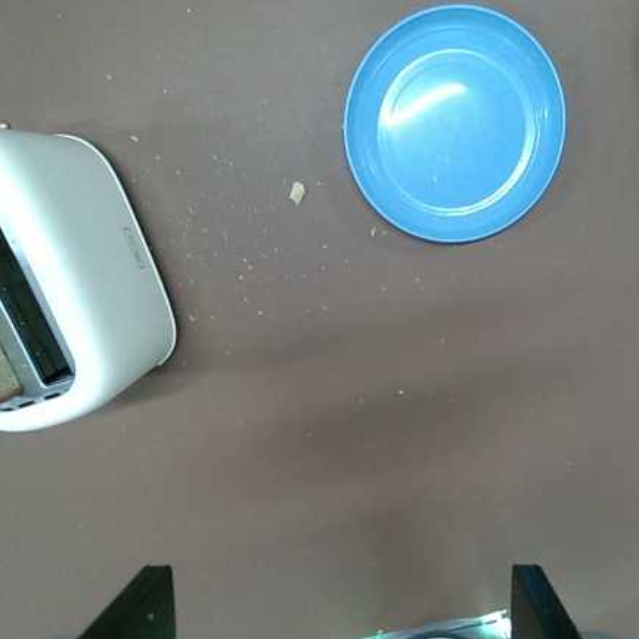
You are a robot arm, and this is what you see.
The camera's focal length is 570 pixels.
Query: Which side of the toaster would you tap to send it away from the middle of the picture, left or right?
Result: Right.
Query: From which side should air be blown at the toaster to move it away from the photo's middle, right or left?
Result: Right.
